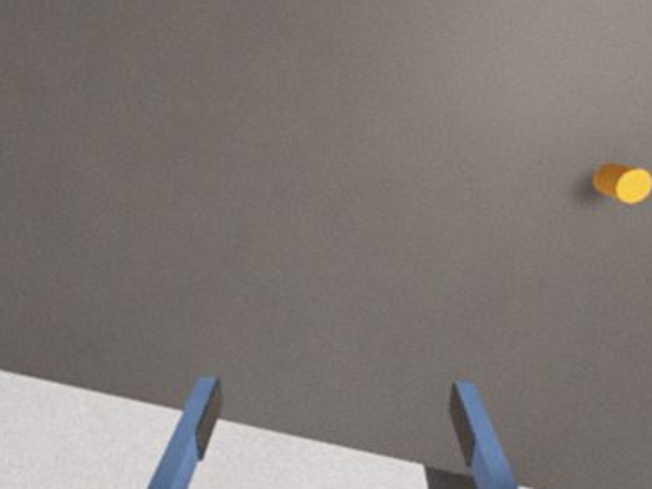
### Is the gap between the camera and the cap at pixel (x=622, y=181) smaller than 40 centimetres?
Yes

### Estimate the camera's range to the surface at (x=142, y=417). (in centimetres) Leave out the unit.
129.5

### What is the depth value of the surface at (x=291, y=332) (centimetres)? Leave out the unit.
37.7

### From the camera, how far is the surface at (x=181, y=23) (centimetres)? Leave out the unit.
30.5

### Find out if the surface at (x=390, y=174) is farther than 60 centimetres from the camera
No

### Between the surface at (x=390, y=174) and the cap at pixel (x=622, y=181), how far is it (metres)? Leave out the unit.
0.156

